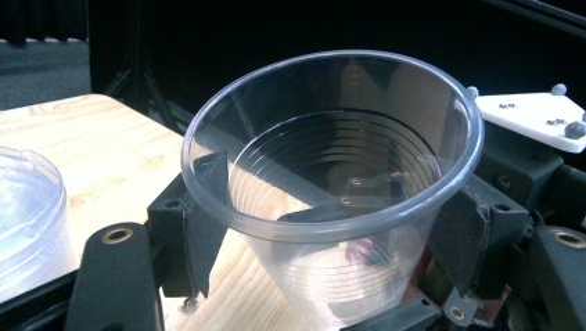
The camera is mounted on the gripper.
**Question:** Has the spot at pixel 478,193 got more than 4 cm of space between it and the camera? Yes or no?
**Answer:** yes

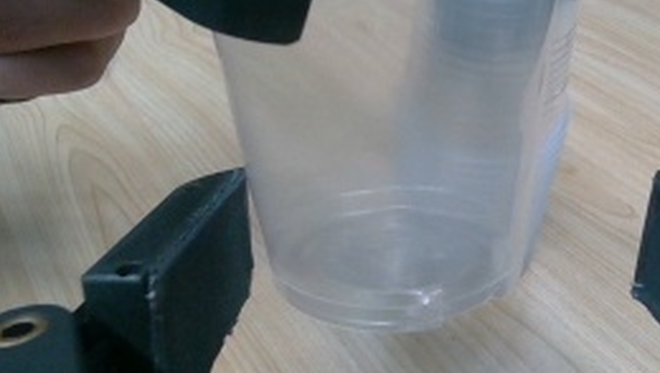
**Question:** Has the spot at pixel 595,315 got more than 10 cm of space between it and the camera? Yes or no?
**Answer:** yes

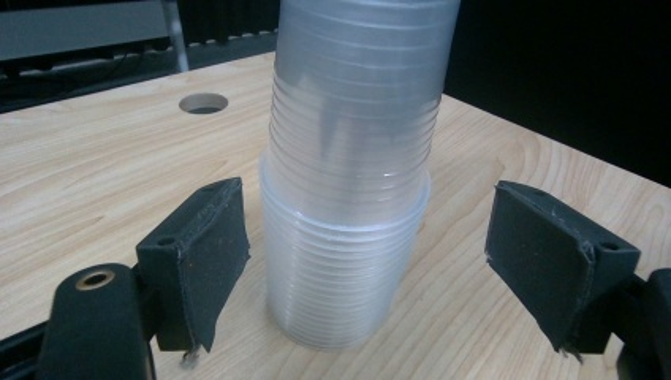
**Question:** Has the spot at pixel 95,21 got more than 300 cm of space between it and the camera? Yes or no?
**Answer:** no

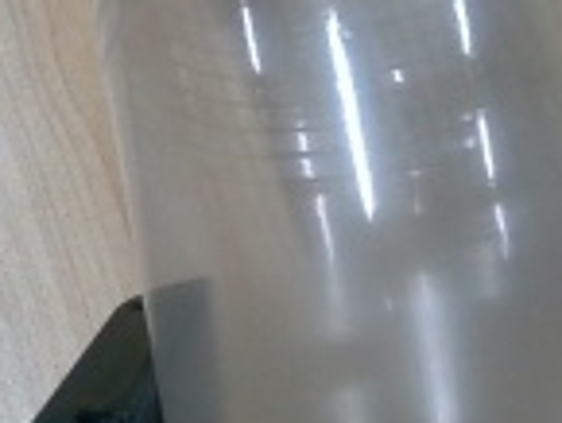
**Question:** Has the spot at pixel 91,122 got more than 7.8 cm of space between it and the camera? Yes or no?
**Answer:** yes

